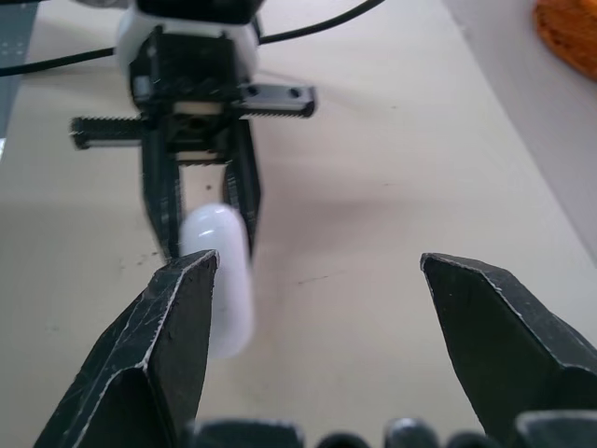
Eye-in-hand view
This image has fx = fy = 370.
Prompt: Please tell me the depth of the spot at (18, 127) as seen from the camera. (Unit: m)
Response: 0.227 metres.

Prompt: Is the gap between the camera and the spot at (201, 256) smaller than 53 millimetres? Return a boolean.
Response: False

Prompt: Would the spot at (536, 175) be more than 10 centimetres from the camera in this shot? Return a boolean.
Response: True

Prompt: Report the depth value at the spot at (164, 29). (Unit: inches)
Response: 5.7 inches.

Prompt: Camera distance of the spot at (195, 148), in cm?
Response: 16.3 centimetres.

